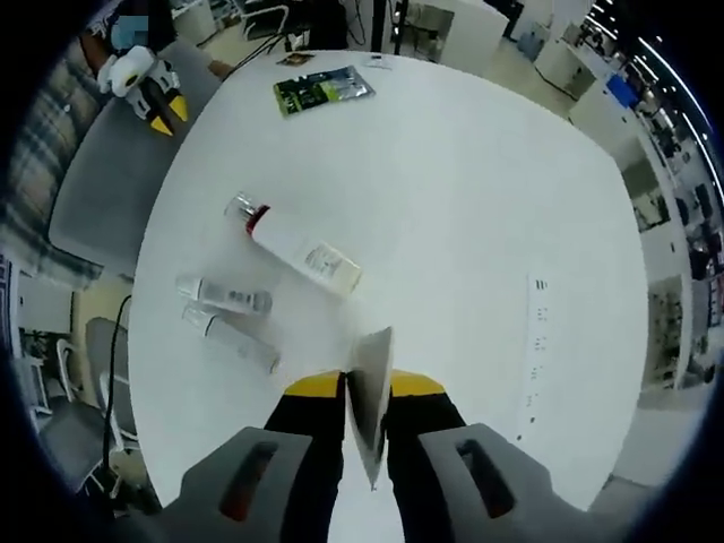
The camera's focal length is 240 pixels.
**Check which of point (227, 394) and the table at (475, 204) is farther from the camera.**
The table at (475, 204) lies farther out.

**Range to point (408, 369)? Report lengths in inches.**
About 9.3 in.

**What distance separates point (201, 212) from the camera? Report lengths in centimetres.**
26.2 cm.

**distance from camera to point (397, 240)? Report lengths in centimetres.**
Somewhere near 26.7 cm.

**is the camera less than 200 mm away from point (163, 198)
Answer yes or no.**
no

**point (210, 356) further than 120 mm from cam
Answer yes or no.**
yes

